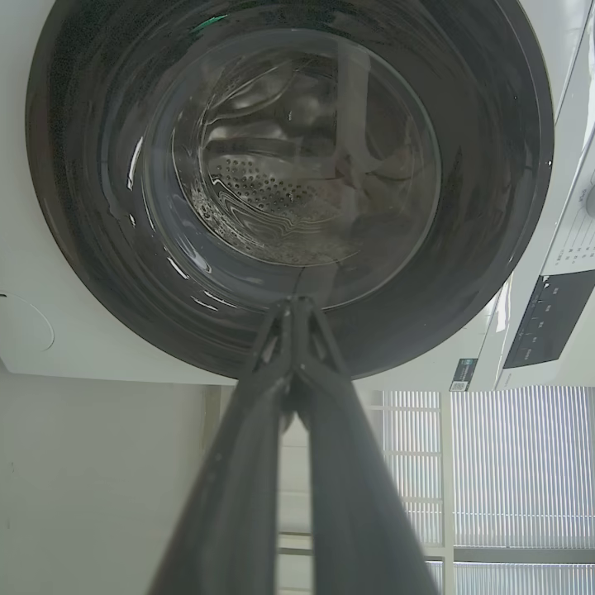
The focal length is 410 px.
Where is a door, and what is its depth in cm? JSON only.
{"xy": [90, 246], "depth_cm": 43.8}
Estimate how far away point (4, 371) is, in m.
0.657
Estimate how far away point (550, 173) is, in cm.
36.7
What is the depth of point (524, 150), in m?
0.357
